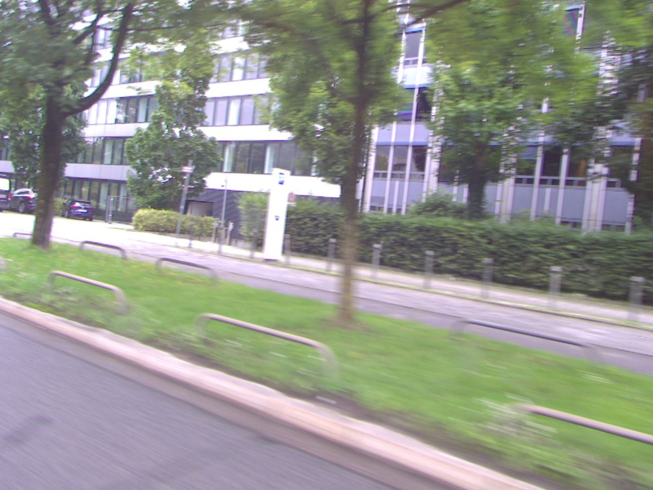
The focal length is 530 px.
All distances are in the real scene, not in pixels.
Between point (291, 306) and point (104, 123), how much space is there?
51.5m

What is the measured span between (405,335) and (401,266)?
12.3 m

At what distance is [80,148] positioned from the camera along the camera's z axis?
41.4 metres

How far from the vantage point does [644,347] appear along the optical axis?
7.68 metres

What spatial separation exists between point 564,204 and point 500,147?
4.86 m

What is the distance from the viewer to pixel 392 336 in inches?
267

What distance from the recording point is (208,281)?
1052cm

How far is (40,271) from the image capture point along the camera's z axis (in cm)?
963

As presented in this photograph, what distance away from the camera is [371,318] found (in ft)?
25.8

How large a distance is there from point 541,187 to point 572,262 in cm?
1011

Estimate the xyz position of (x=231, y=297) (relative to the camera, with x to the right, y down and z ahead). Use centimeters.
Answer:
(-160, 86, 909)

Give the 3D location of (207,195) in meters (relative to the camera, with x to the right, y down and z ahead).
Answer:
(-8.73, -3.53, 39.56)

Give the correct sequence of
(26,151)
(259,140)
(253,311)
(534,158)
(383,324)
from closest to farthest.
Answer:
(383,324), (253,311), (534,158), (259,140), (26,151)

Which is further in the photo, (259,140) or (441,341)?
(259,140)

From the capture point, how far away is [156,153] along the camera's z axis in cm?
3101

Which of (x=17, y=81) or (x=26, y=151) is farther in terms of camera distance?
(x=26, y=151)

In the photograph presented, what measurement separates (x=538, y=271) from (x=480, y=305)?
7265mm

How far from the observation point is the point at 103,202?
45.5 m

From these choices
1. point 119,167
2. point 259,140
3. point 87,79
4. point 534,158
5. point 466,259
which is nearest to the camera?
point 87,79

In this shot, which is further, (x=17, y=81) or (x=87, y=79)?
(x=87, y=79)

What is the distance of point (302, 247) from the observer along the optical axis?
2203 cm

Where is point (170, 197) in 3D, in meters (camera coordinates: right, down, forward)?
(-9.39, -2.75, 32.66)

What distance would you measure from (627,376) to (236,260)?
12028 millimetres
